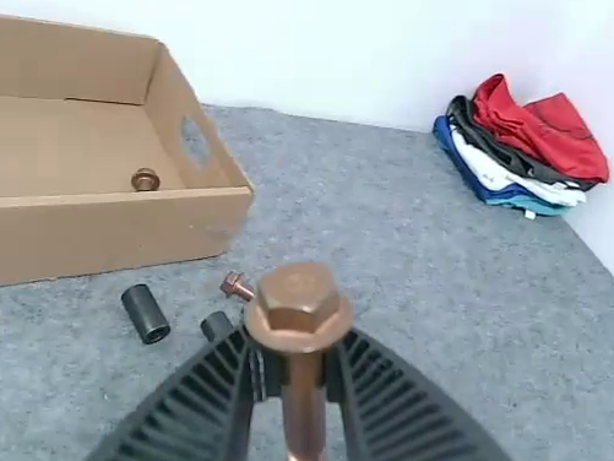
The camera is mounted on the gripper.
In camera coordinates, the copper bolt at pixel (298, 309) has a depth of 3.9 in.
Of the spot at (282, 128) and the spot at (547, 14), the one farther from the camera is the spot at (547, 14).
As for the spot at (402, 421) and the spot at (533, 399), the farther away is the spot at (533, 399).
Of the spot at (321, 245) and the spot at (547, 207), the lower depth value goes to the spot at (321, 245).
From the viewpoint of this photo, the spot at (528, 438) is 16.6 in away.
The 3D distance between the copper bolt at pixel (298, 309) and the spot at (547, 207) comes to 27.3 in.
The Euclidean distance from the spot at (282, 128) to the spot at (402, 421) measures 20.6 in.
